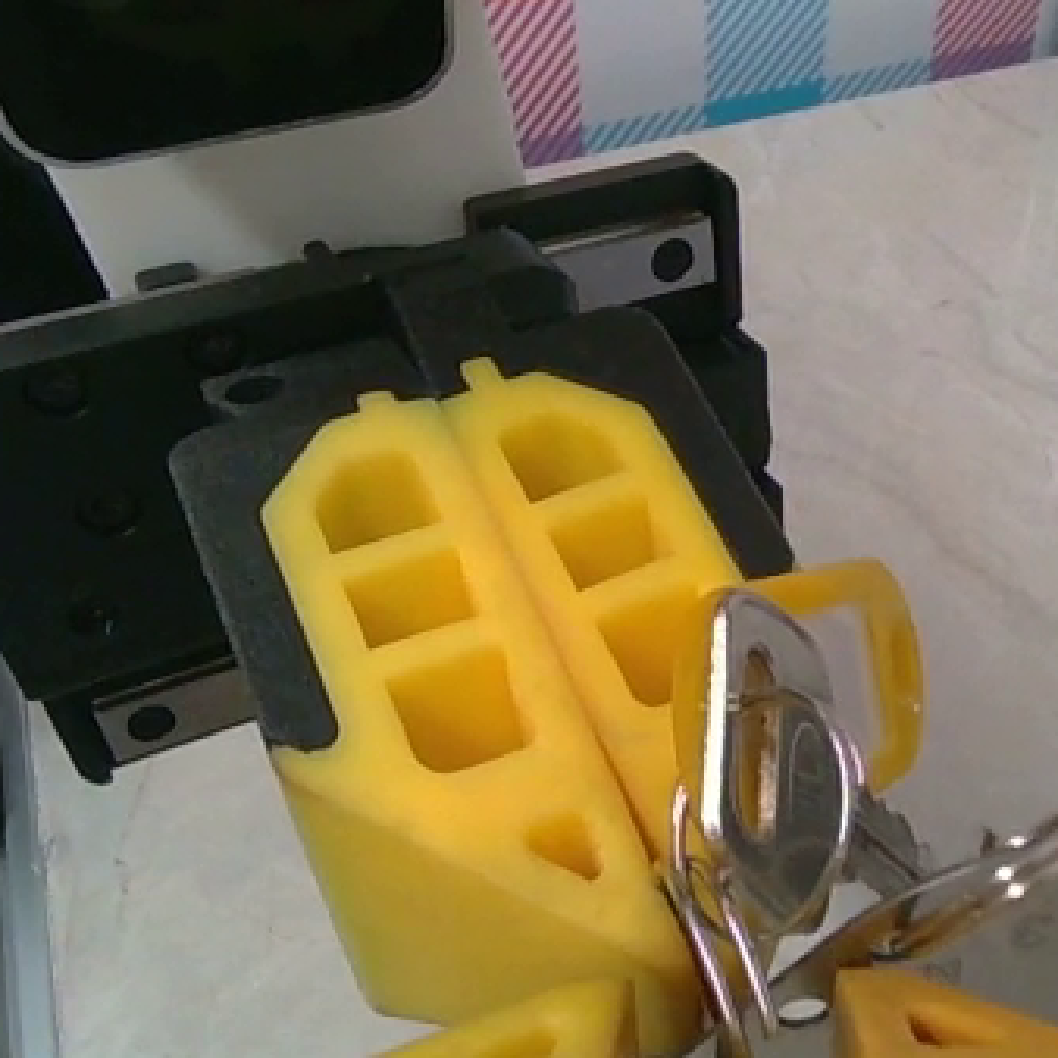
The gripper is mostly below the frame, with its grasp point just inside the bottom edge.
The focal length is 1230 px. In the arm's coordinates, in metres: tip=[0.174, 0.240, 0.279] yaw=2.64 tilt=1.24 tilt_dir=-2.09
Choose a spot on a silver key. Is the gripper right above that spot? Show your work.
Silver key: at (777, 765)
Spot straight below the gripper: (734, 1044)
Gap right in the image ≈ 0.003 m
Gap up in the image ≈ 0.017 m
Image right, in the arm's axes = (cos(yaw), sin(yaw)) = (cos(2.64), sin(2.64)) = (-0.877, 0.481)
Image up, in the arm's axes = (-sin(yaw), cos(yaw)) = (-0.481, -0.877)
Move = gap right × image right + gap up × image up = 0.003 × (-0.877, 0.481) + 0.017 × (-0.481, -0.877) = (-0.011, -0.013) m
New position = tip + move = (0.174, 0.240) + (-0.011, -0.013) = (0.163, 0.227) m
Distance to move = √((-0.011)² + (-0.013)²) = 0.017 m
Lined up (within 0.02 m)? 0.017 < 0.02, so yes
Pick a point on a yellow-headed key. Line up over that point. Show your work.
Yellow-headed key: at (834, 668)
Spot straight below the gripper: (734, 1044)
Gap right in the image ≈ 0.009 m
Gap up in the image ≈ 0.031 m
Image right, in the arm's axes = (cos(yaw), sin(yaw)) = (cos(2.64), sin(2.64)) = (-0.877, 0.481)
Image up, in the arm's axes = (-sin(yaw), cos(yaw)) = (-0.481, -0.877)
Move = gap right × image right + gap up × image up = 0.009 × (-0.877, 0.481) + 0.031 × (-0.481, -0.877) = (-0.023, -0.023) m
New position = tip + move = (0.174, 0.240) + (-0.023, -0.023) = (0.151, 0.217) m
Distance to move = √((-0.023)² + (-0.023)²) = 0.033 m
Lined up before moving (within 0.02 m)? 0.033 ≥ 0.02, so no
